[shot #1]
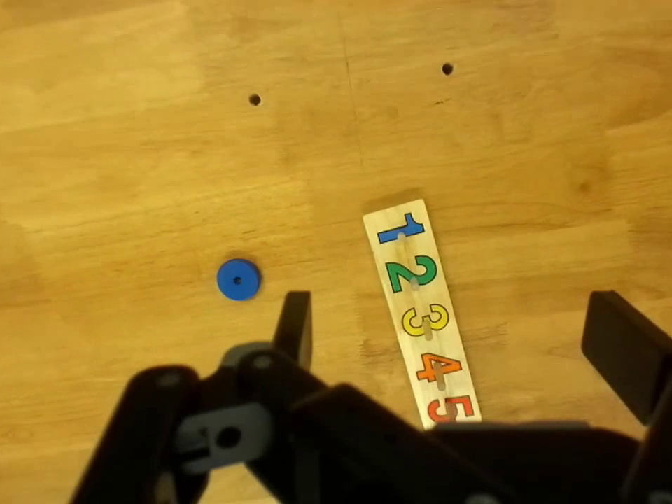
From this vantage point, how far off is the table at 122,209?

456 mm

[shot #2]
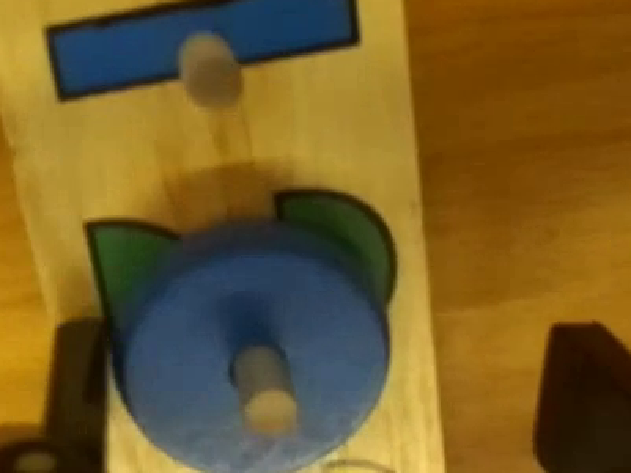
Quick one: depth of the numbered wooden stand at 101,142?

152 mm

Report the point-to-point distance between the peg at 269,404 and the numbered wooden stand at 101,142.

41 mm

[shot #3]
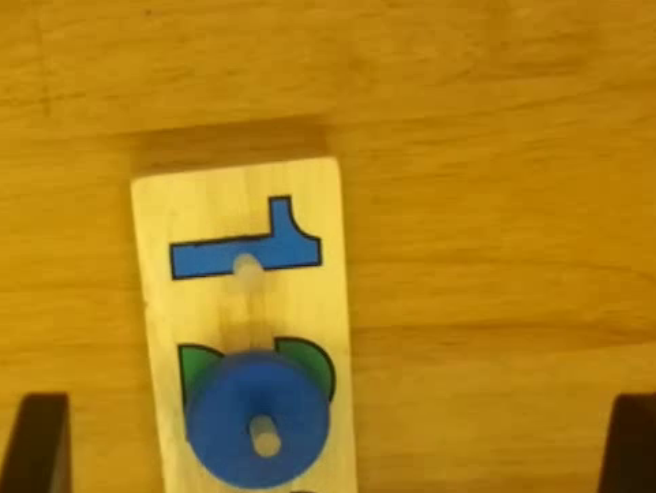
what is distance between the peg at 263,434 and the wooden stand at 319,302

38 mm

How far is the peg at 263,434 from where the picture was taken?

243 mm

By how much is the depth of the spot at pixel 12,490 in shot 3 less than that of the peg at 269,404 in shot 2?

31 mm

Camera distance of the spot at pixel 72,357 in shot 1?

494 mm

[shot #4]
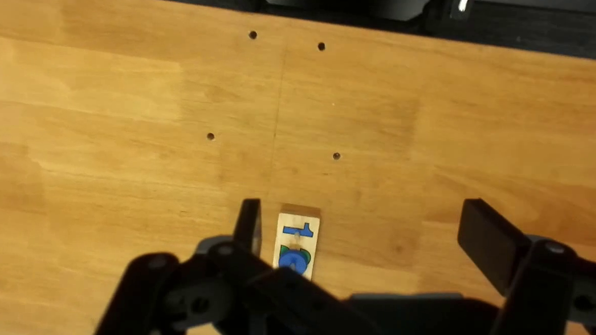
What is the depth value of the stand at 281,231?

473 mm

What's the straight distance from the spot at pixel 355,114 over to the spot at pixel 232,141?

153 mm

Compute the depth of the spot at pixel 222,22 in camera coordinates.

424 mm

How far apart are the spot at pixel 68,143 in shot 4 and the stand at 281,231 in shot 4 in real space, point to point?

295 mm

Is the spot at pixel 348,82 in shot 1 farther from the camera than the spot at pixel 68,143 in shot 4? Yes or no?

No

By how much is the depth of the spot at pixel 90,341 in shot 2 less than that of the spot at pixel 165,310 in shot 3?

102 mm

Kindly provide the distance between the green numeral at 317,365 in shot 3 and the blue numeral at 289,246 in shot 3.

33 mm

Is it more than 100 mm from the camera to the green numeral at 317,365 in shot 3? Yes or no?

Yes

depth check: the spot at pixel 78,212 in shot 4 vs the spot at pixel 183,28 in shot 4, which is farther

The spot at pixel 78,212 in shot 4

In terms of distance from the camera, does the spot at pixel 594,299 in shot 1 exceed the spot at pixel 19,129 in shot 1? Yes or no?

No

